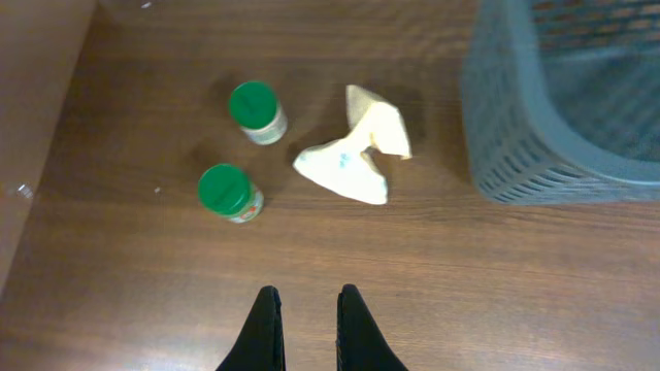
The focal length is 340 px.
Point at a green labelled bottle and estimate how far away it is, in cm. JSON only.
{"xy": [230, 195], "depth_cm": 43.5}
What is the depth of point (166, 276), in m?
0.499
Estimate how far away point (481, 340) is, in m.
0.433
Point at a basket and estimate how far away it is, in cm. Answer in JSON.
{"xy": [560, 80], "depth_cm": 49.4}
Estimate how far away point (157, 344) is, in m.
0.474
